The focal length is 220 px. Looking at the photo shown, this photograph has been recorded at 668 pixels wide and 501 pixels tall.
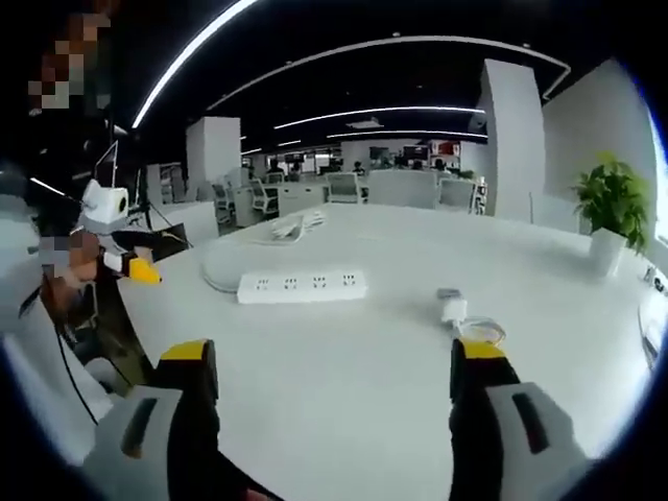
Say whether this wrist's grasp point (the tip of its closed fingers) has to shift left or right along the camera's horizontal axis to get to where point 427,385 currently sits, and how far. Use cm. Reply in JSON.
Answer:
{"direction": "right", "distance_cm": 8.0}

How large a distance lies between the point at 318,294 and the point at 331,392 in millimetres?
164

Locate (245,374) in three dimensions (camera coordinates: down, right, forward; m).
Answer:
(0.133, -0.095, 0.198)

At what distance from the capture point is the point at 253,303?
0.329 meters

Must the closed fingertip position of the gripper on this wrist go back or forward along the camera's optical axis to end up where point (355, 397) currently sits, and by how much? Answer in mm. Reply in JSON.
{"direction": "forward", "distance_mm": 45}

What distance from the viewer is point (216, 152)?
377.2 centimetres

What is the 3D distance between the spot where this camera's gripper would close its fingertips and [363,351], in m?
0.120

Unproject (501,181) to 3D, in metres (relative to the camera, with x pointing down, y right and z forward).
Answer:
(-0.904, 2.156, 2.128)

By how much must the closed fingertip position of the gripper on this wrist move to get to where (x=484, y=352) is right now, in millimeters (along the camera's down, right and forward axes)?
(-9, 58, -52)

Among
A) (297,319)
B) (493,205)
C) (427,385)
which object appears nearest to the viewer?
(427,385)

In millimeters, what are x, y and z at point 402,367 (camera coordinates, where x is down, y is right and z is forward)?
(122, 72, 201)

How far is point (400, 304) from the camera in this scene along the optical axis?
31.3 centimetres

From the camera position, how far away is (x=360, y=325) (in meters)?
0.275

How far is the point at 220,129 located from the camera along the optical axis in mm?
3718

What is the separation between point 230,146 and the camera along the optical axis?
398.3cm

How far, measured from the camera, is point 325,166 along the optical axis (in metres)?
4.970

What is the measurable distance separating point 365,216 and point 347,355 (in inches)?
28.76

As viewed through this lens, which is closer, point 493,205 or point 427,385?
point 427,385

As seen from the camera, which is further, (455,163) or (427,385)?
(455,163)

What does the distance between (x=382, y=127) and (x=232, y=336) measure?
542.8cm

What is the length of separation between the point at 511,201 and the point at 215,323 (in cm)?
316.5

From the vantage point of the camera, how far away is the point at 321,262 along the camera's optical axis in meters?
0.479

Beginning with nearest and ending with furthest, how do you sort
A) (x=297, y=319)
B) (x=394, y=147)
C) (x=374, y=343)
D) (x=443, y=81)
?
(x=374, y=343) → (x=297, y=319) → (x=443, y=81) → (x=394, y=147)

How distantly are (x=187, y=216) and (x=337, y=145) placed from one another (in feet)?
13.360

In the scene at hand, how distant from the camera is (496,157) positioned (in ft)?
6.946

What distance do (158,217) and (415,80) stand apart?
173.38 inches

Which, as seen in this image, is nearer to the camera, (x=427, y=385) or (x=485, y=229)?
(x=427, y=385)
